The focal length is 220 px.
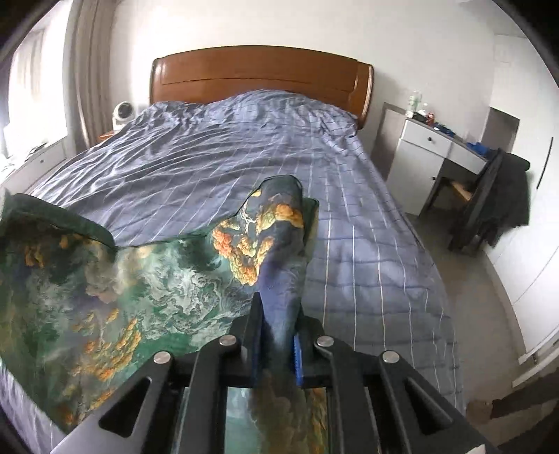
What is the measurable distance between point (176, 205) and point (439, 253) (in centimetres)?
168.8

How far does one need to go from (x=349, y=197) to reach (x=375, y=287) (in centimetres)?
31.5

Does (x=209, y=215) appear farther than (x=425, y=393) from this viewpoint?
Yes

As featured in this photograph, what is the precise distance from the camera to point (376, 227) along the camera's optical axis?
1.518 ft

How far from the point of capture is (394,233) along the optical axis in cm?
45.7

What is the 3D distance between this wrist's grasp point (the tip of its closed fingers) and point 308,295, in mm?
209

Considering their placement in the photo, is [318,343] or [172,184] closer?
[318,343]

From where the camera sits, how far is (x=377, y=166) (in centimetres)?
154.2

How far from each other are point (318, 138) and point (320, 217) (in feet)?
2.41

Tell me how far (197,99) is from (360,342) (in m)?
1.85

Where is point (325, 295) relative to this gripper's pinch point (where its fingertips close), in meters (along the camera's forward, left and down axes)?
(0.198, -0.080, 0.049)

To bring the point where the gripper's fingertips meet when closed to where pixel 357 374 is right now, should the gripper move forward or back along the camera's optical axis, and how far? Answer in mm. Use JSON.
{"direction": "back", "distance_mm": 78}

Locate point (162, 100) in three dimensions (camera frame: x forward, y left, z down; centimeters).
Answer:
(137.3, 96.7, -122.5)

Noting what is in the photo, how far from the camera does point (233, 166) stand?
2.154 feet

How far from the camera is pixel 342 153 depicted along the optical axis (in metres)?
0.88

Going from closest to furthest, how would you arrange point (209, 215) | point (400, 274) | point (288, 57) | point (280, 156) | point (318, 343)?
point (318, 343) → point (400, 274) → point (209, 215) → point (280, 156) → point (288, 57)

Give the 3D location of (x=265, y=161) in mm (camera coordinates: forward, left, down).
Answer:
(709, 31, -278)

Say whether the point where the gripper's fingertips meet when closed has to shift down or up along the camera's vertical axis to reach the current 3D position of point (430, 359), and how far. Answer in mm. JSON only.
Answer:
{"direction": "down", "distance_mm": 152}

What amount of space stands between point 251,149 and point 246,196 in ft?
1.27

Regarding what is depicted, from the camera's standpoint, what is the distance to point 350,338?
0.889 ft

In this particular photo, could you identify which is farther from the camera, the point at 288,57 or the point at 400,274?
the point at 288,57

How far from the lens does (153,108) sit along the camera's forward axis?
1.15 m

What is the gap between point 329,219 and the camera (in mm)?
477

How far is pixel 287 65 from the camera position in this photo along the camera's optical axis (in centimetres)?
119.6

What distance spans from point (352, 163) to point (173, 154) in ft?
2.37

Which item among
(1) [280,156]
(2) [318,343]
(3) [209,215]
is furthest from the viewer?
(1) [280,156]

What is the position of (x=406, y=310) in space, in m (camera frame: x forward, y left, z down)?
(0.297, -0.219, 0.115)
